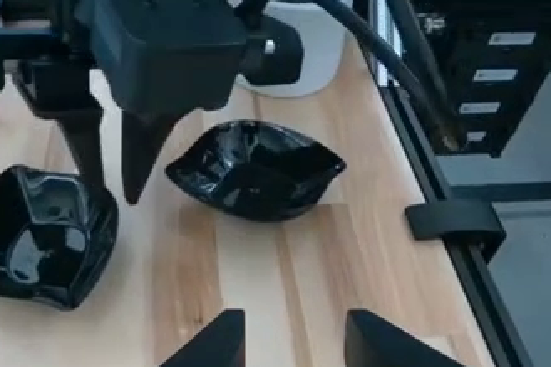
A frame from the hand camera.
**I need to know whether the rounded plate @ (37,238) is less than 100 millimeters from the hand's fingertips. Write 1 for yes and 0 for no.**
0

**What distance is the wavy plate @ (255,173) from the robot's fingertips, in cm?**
24.0 centimeters

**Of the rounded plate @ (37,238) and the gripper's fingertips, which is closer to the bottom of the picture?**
the gripper's fingertips

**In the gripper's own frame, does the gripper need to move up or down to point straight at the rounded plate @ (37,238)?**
down

